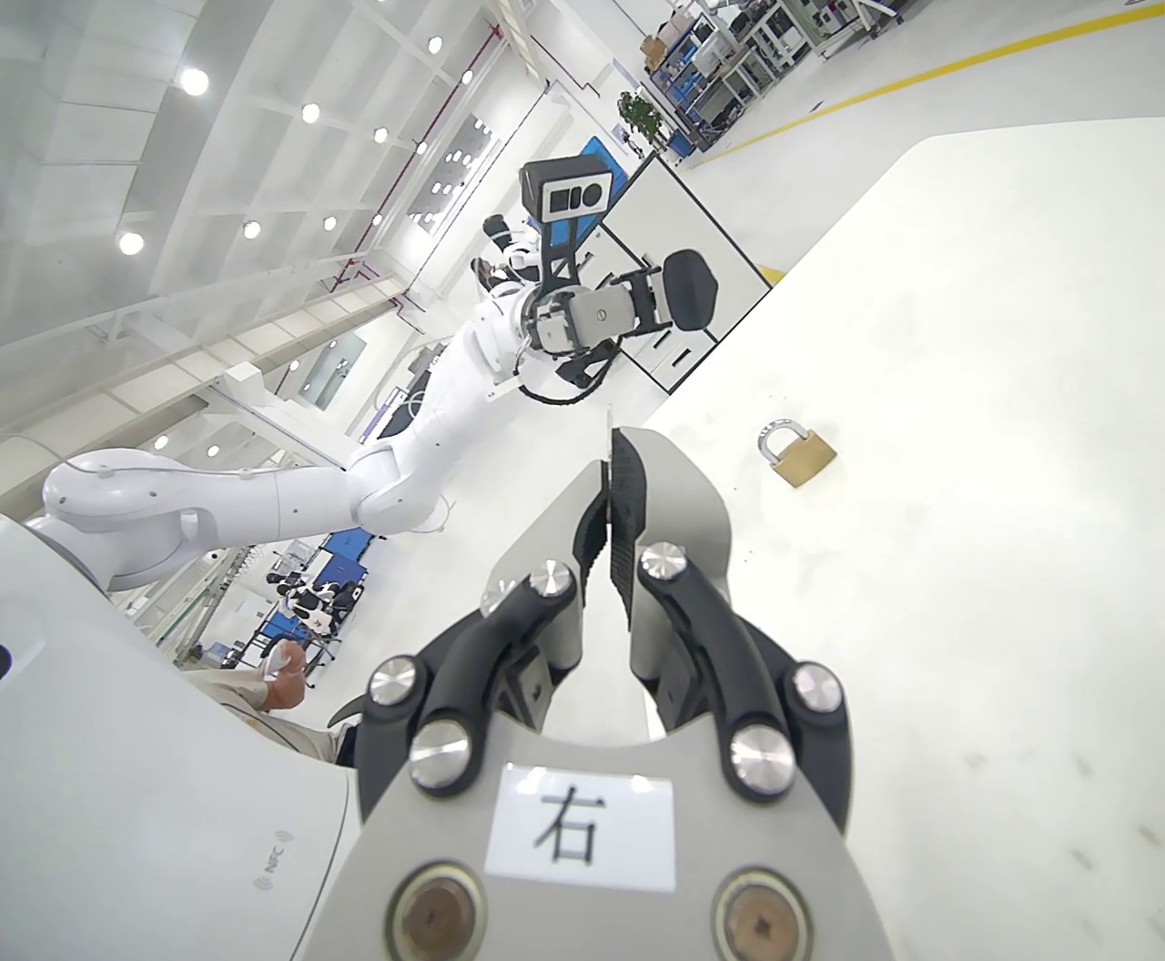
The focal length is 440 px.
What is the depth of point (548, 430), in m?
3.809
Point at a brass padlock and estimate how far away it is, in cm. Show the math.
Pixel: (806, 455)
Endpoints: (773, 469), (812, 430)
Span in pixels = sqrt((812 - 773)^2 + (469 - 430)^2) = 55 px
Physical span ≈ 4.5 cm
Distance = focal length * physical span / span in pixels = 440 * 4.5 / 55 = 36.0 cm
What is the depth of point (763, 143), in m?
4.135
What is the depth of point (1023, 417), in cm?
25.0
